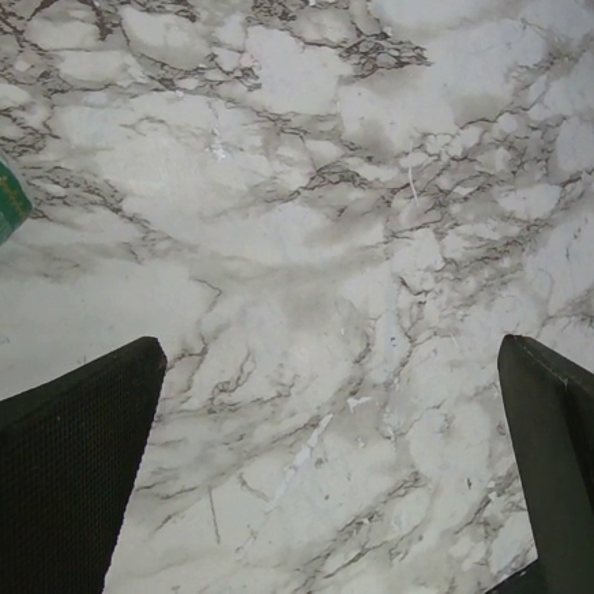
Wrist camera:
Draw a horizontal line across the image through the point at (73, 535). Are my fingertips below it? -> No.
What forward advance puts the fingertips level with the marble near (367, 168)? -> Roughly 7.2 in ahead of the tips.
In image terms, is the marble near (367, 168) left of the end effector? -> No
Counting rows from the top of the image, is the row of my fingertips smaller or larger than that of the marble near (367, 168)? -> The row number is larger for the fingertips.
